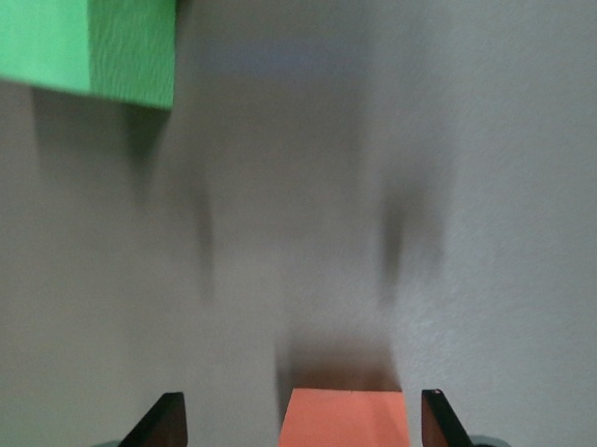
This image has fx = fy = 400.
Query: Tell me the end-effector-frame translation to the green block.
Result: left: 71 mm; up: 135 mm; back: 2 mm
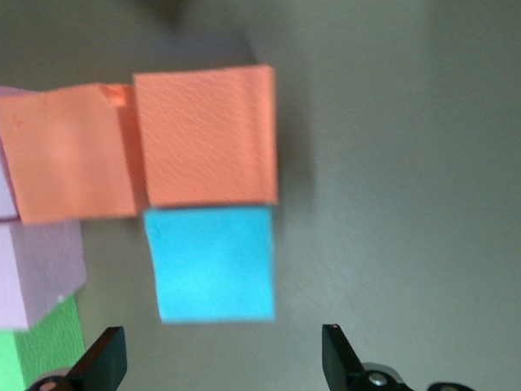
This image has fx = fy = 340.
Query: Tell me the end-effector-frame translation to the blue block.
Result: left: 5 mm; up: 38 mm; forward: 1 mm
